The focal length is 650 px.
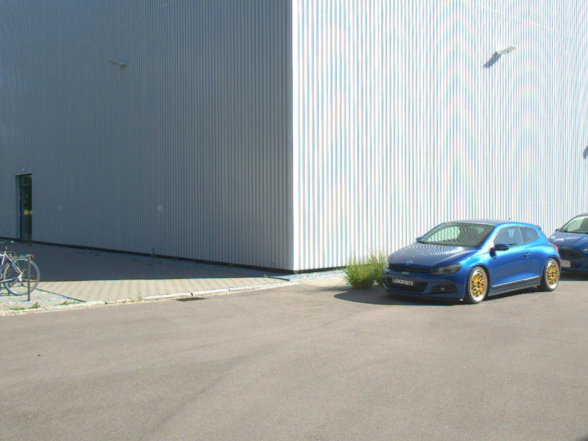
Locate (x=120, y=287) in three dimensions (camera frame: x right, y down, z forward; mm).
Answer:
(-3582, 1329, 13397)

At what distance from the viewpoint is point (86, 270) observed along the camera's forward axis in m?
17.3

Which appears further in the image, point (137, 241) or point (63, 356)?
point (137, 241)

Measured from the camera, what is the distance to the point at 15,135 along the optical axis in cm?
3018

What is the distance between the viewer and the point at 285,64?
14.9m

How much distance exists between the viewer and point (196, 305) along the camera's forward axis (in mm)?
10978

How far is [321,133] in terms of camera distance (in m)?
15.3

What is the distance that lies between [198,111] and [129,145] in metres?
4.30

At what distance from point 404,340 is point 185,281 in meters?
7.53

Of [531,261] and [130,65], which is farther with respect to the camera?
[130,65]

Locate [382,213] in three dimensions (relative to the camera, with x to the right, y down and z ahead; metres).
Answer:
(2.26, -0.18, 16.57)

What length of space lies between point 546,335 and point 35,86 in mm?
25180

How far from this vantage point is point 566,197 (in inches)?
890

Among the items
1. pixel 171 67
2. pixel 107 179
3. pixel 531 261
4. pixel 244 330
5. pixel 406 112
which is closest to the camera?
pixel 244 330

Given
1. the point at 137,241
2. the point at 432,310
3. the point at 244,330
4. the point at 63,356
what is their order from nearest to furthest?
the point at 63,356, the point at 244,330, the point at 432,310, the point at 137,241

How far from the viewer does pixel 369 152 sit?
53.4 feet

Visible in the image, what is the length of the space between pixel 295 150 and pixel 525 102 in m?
9.92

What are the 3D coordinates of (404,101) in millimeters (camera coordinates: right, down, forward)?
(2923, -3008, 17091)

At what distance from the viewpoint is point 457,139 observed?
18.6 meters

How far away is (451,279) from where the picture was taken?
35.7 feet

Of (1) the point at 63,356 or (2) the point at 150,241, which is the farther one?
(2) the point at 150,241

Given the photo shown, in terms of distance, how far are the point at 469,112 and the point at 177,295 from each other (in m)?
11.0

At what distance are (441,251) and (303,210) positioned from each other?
13.9 feet
